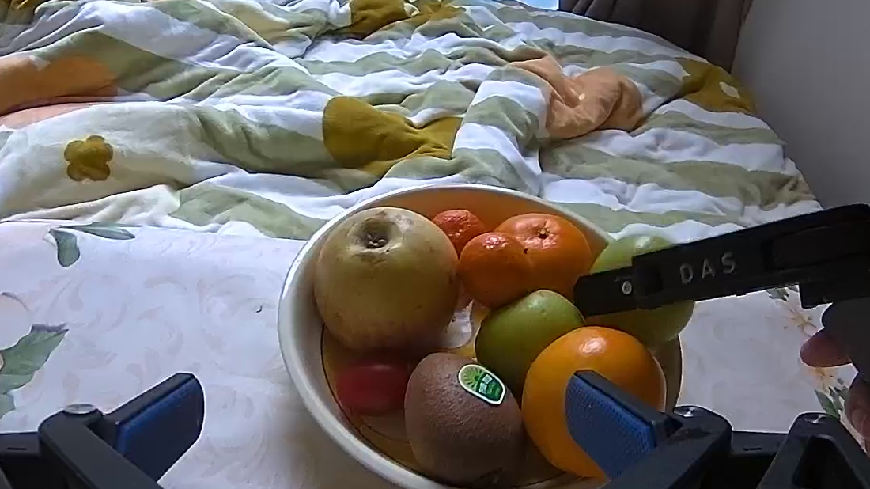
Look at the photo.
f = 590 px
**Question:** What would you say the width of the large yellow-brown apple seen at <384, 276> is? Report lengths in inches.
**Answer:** About 2.6in across.

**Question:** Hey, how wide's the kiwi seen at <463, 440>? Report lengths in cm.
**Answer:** I'd say 4.6cm.

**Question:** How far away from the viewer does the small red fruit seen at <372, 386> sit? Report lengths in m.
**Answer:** 0.250m from the camera.

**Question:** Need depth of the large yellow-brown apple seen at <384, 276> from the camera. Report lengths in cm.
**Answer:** Its depth is about 25.7cm.

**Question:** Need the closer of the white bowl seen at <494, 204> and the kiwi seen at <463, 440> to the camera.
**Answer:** The kiwi.

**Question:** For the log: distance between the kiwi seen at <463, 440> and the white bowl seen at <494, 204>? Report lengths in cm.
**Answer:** Somewhere around 16.7cm.

